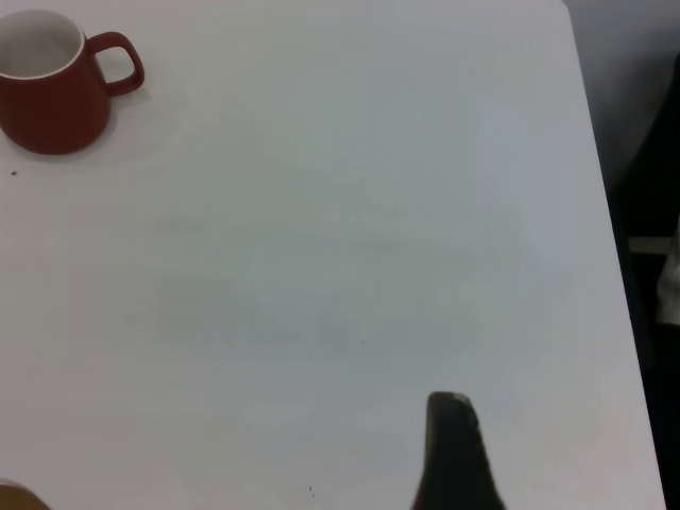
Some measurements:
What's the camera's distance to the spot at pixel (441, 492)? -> That's 9.1 cm.
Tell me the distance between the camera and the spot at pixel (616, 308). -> 52.5 cm from the camera.
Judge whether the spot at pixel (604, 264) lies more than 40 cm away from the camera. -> Yes.
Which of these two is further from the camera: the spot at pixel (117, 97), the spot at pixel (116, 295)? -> The spot at pixel (117, 97).
